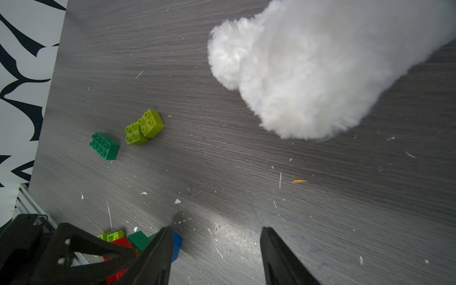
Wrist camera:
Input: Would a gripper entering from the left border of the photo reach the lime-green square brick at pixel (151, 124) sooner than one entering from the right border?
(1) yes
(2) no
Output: (1)
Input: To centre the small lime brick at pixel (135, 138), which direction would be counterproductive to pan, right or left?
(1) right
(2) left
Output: (1)
